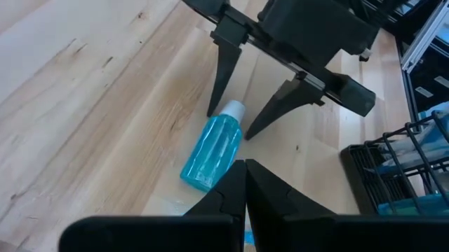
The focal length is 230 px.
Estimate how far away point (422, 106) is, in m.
0.592
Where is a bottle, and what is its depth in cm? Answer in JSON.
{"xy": [211, 159], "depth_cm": 18.9}
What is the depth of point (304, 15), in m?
0.129
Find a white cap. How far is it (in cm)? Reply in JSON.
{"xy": [234, 108], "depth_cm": 22.0}
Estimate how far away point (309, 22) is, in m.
0.131
